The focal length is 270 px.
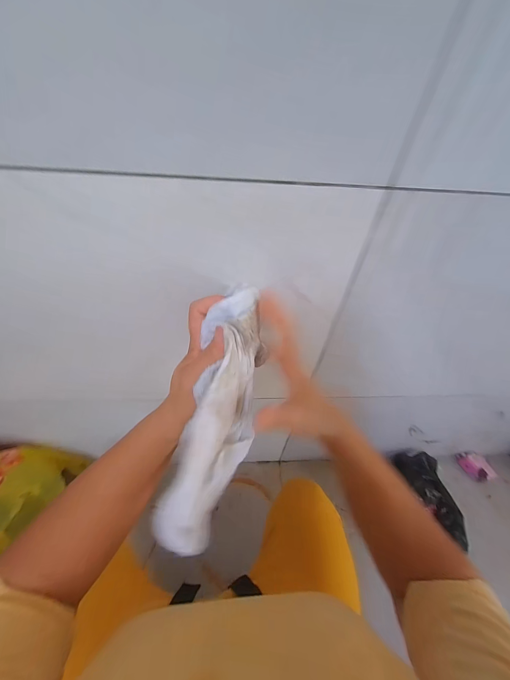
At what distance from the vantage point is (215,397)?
0.207 meters

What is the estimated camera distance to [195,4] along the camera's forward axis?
83.7 centimetres

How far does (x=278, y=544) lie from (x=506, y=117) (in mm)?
2008

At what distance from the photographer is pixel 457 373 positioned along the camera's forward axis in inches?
53.89

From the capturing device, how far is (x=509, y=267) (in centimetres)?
126.0

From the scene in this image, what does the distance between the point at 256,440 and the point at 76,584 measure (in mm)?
652

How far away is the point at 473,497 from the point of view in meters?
0.803

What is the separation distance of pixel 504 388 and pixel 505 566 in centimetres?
64.4

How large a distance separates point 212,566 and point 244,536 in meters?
0.102

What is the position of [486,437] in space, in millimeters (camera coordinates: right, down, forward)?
(737, 311, 864)

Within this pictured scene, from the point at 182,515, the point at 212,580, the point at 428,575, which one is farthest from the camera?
the point at 212,580

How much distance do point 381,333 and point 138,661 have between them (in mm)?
2081

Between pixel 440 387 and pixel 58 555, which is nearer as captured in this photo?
pixel 58 555

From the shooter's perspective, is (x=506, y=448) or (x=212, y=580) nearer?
(x=212, y=580)

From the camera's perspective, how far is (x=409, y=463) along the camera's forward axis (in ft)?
2.604

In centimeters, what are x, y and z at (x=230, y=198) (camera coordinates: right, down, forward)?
(-4.8, -27.4, 52.9)

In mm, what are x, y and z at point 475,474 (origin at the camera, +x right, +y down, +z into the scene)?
(691, 423, 853)

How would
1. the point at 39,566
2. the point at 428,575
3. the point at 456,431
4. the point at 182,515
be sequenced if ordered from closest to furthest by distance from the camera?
1. the point at 182,515
2. the point at 39,566
3. the point at 428,575
4. the point at 456,431

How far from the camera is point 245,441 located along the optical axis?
0.901ft

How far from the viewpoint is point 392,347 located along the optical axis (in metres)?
1.880

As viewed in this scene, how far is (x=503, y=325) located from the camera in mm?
1203

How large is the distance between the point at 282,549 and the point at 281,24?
57.60 inches
